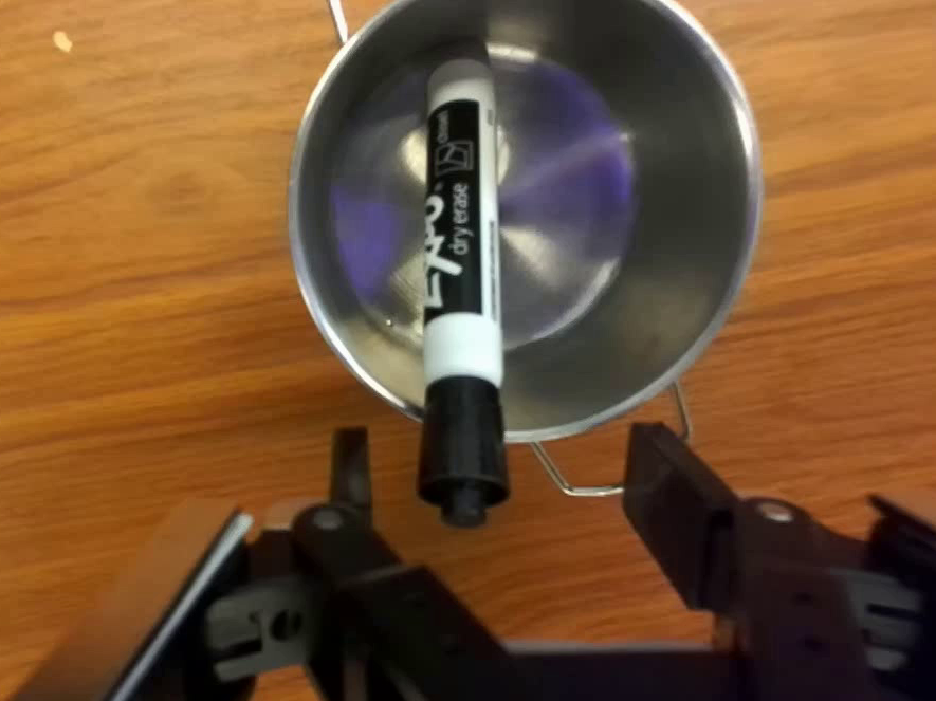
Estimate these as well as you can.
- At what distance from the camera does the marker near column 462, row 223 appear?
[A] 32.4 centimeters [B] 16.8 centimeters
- [B] 16.8 centimeters
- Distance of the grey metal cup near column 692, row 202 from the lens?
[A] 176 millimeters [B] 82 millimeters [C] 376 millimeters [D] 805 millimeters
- [A] 176 millimeters
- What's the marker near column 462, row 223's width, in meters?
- 0.016 meters
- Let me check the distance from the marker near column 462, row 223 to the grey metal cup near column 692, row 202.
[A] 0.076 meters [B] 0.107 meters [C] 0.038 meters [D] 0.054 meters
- [D] 0.054 meters
